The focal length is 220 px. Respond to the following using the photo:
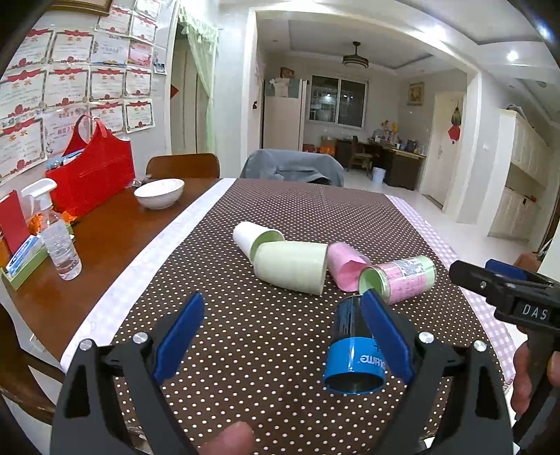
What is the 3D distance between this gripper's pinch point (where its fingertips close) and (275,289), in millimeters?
211

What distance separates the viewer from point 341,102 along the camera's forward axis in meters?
4.18

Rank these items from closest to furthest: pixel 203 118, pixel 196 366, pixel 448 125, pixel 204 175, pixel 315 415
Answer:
1. pixel 315 415
2. pixel 196 366
3. pixel 204 175
4. pixel 203 118
5. pixel 448 125

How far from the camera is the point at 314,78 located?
3.92 metres

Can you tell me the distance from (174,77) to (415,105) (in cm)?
436.2

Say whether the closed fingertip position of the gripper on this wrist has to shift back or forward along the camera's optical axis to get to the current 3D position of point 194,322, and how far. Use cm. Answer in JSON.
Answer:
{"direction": "back", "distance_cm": 3.4}

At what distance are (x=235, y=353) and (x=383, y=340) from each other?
0.669ft

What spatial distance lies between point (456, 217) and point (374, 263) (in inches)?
125.73

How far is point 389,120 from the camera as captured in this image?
4165 mm

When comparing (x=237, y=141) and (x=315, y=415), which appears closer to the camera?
(x=315, y=415)

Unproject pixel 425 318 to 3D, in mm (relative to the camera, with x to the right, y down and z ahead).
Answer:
(236, 136, 278)

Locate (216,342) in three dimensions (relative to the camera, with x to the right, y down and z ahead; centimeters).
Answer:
(-8.2, 13.5, 24.1)

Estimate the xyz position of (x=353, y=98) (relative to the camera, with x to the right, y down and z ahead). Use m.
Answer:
(1.666, -3.181, 4.079)

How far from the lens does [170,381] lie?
0.593 ft

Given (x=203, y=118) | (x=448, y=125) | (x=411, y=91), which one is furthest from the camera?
(x=411, y=91)

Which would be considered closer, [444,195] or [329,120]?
[444,195]

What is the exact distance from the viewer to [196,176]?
0.97 m

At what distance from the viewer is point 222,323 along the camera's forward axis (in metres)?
0.27

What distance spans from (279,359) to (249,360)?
36 millimetres

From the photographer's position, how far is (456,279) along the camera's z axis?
0.396ft

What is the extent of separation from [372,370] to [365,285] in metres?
0.18

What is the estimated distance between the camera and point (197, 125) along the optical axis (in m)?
2.03

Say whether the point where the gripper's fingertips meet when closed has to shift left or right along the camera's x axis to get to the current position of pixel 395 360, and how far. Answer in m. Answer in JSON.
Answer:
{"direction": "right", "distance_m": 0.046}

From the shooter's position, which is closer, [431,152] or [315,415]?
[315,415]

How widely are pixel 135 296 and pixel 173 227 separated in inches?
9.04

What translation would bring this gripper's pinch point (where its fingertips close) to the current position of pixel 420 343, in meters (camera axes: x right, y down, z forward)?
(0.054, 0.007, -0.067)

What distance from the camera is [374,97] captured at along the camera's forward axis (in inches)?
155.49
